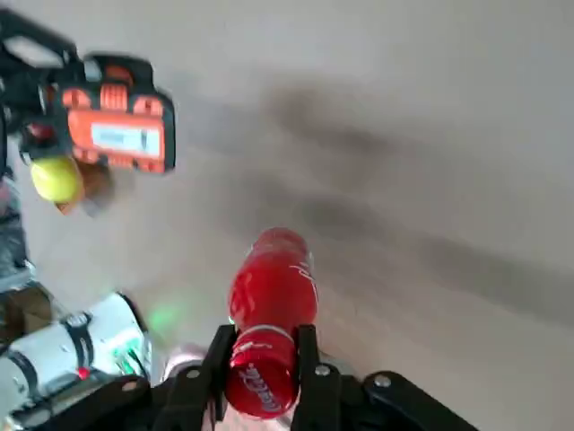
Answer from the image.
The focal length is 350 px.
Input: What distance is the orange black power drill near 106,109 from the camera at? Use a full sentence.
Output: The orange black power drill near 106,109 lies at roughly 299 millimetres from the camera.
